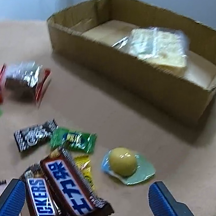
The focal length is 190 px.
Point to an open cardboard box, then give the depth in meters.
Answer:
(115, 60), 0.221 meters

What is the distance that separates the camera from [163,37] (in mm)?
266

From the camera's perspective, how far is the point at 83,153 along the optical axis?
19.2cm

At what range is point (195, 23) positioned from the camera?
0.909ft

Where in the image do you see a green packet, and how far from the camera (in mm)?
[74,139], 197 mm

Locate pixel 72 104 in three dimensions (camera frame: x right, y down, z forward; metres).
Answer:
(-0.045, -0.005, 0.237)

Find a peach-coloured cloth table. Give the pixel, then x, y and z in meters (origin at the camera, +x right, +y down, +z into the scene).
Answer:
[192, 200], at (0.087, 0.087, 0.160)

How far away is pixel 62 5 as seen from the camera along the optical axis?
726 mm

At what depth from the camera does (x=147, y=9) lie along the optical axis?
1.051ft

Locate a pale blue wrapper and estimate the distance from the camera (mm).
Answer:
(122, 165), 170 mm

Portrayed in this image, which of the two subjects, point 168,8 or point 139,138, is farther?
point 168,8

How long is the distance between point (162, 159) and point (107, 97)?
0.340ft

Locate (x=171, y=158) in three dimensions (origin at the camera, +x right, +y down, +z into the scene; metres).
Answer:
(0.069, 0.052, 0.191)

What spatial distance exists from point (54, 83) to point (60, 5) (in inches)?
24.53

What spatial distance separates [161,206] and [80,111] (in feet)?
0.521

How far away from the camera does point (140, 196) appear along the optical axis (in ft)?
0.537

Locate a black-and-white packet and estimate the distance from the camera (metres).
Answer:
[34, 134], 0.193 metres

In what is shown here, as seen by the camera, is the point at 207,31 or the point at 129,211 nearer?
the point at 129,211

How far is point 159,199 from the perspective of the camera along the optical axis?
0.097m

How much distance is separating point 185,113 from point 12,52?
0.318 meters

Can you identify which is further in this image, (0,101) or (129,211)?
(0,101)

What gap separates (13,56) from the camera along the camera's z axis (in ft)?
1.033
